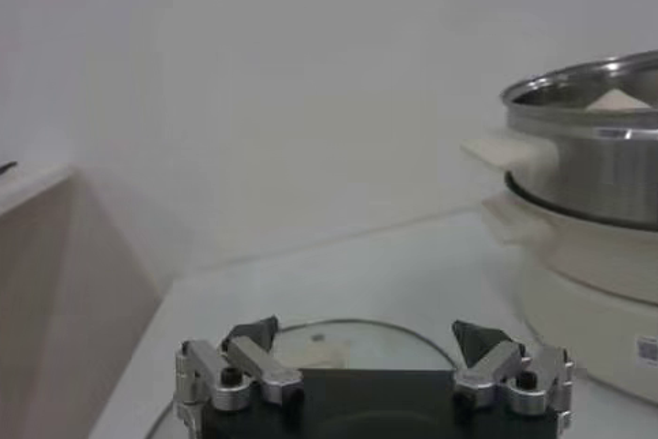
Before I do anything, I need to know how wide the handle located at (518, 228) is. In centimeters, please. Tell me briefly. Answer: Side to side, the width of the handle located at (518, 228) is about 3.6 cm.
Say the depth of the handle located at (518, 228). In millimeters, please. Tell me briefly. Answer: The depth of the handle located at (518, 228) is 353 mm.
